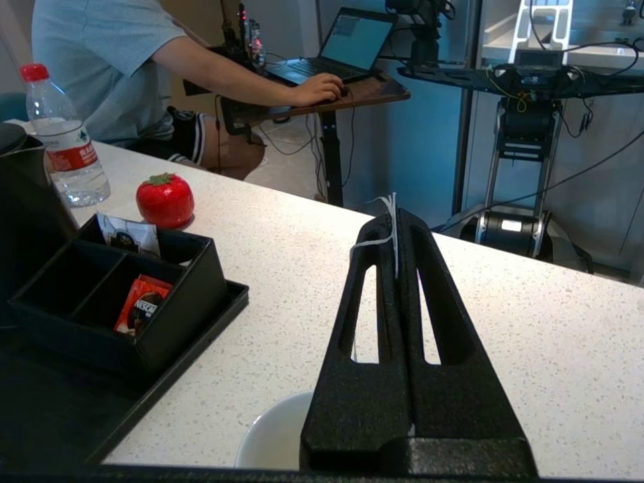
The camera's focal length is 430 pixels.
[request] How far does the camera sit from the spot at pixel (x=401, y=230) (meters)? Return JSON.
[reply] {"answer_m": 0.114}
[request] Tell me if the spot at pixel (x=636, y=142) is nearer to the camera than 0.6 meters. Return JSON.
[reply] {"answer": false}
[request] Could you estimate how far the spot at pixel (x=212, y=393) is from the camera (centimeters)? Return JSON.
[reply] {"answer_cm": 40.0}
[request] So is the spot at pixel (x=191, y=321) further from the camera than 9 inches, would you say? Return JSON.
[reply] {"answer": true}
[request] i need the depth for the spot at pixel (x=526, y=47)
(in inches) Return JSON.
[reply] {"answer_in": 44.8}
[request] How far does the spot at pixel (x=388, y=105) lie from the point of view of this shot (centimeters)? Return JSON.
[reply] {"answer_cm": 168.6}
